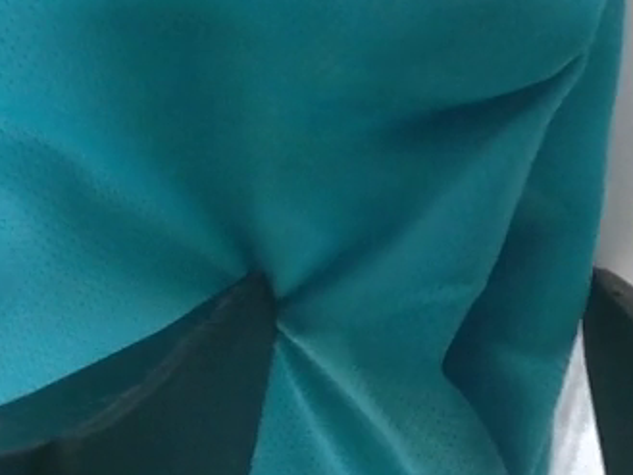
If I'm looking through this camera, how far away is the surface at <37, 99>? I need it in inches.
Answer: Somewhere near 5.3 inches.
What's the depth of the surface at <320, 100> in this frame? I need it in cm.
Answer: It's 12.7 centimetres away.
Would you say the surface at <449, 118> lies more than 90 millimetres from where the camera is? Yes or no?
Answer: yes
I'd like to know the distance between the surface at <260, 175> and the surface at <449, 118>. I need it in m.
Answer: 0.035 metres or so.
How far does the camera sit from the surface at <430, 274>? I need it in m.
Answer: Close to 0.130 metres.
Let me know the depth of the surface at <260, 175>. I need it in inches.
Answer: I'd estimate 5.3 inches.
